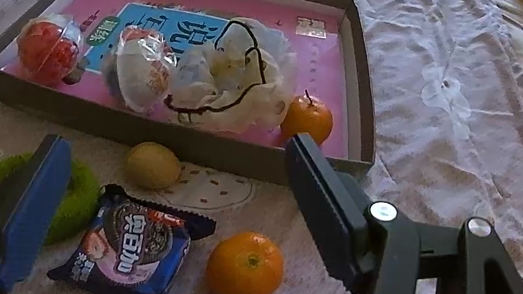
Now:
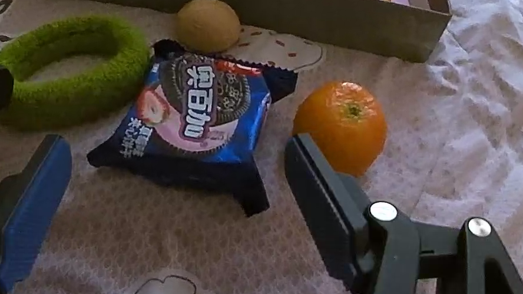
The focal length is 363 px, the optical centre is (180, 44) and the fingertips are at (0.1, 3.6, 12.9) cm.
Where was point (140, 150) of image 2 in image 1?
[84, 277]
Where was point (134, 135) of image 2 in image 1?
[81, 266]
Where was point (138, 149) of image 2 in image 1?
[83, 277]
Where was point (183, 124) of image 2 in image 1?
[117, 261]
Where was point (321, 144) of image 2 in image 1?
[224, 284]
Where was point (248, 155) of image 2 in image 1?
[162, 291]
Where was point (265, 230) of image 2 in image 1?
out of view
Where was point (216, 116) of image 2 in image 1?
[143, 257]
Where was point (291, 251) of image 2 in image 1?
out of view
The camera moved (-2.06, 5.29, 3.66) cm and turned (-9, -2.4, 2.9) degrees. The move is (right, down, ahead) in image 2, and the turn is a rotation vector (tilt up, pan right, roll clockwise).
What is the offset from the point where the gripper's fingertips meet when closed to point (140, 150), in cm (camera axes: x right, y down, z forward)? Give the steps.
Match in image 1: (84, 277)
Lens distortion: too large to triangulate
Depth ≈ 12.5 cm
Right of the camera ≈ -1.4 cm
Down from the camera ≈ 3.8 cm
Offset = (right, down, depth) - fingertips = (-1.4, 3.8, 12.5) - (0.1, 3.6, 12.9) = (-1.5, 0.2, -0.4) cm
Is that point where the fingertips would close? yes
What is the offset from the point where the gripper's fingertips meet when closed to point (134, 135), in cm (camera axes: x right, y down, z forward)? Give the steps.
Match in image 1: (81, 266)
Lens distortion: too large to triangulate
Depth ≈ 12.8 cm
Right of the camera = (x - centre x) × depth / focal length = (134 - 180) × 12.8 / 363 = -1.6 cm
Down from the camera = (y - centre y) × depth / focal length = (135 - 44) × 12.8 / 363 = 3.2 cm
Offset = (right, down, depth) - fingertips = (-1.6, 3.2, 12.8) - (0.1, 3.6, 12.9) = (-1.7, -0.4, -0.1) cm
Is that point where the fingertips would close? yes
